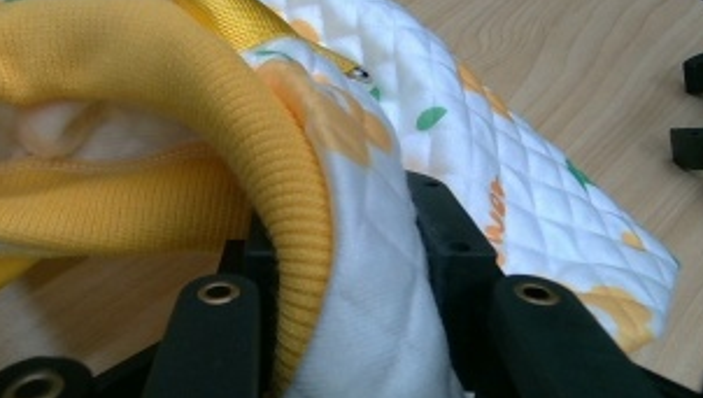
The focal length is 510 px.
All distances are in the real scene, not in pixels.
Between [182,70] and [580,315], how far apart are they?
7.1 centimetres

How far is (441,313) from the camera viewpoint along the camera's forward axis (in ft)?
0.27

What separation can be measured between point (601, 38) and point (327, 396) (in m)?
0.34

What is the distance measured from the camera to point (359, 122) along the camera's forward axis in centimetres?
9.2

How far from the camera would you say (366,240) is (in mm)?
75

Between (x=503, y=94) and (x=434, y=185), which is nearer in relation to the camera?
(x=434, y=185)

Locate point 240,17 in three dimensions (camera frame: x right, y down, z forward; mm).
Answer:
(-23, -37, 100)

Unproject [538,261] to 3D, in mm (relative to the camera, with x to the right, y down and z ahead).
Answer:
(44, 15, 126)

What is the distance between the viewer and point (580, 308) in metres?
0.07

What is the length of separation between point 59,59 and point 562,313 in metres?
0.09

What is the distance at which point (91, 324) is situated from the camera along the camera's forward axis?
0.19 metres

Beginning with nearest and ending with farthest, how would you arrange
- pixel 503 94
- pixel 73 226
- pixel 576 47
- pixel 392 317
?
pixel 392 317
pixel 73 226
pixel 503 94
pixel 576 47

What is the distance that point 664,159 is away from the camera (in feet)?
0.96

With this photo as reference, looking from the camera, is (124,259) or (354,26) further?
(124,259)

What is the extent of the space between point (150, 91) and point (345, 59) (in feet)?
0.25

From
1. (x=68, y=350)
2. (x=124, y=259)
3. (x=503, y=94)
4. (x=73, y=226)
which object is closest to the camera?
(x=73, y=226)

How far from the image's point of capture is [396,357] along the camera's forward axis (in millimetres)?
69

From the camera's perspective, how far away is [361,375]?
67 millimetres

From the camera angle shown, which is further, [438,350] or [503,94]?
[503,94]

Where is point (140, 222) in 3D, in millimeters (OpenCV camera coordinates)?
(-43, 5, 100)

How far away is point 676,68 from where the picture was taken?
33.7 centimetres
